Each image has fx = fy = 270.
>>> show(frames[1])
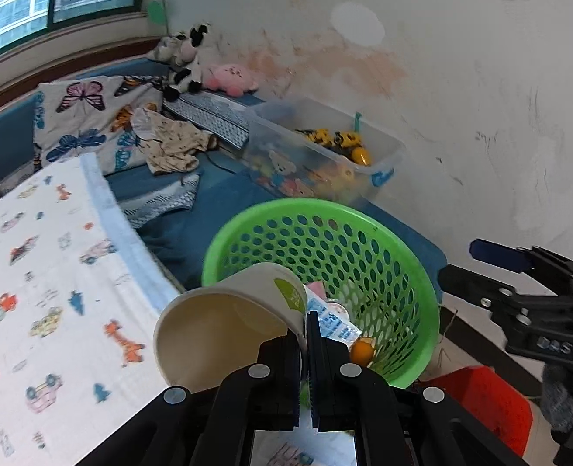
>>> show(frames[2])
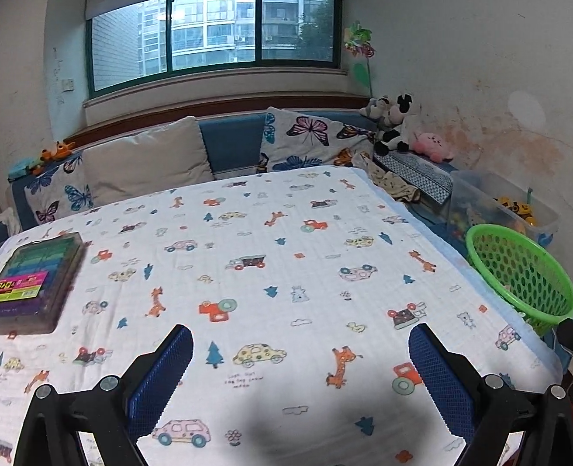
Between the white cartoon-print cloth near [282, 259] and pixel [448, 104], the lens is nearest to the white cartoon-print cloth near [282, 259].
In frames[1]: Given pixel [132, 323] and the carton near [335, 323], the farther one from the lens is the carton near [335, 323].
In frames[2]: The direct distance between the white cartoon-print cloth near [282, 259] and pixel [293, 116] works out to 105.5 centimeters.
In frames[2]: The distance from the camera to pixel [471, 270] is 33.5 centimeters.
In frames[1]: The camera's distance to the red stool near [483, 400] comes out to 36.2 centimeters.
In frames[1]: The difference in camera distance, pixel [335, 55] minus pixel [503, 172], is 17.4 centimeters.
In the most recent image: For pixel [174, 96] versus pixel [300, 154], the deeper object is pixel [174, 96].
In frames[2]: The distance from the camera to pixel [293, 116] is 123.6 centimeters.
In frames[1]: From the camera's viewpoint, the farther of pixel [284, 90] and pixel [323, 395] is pixel [284, 90].
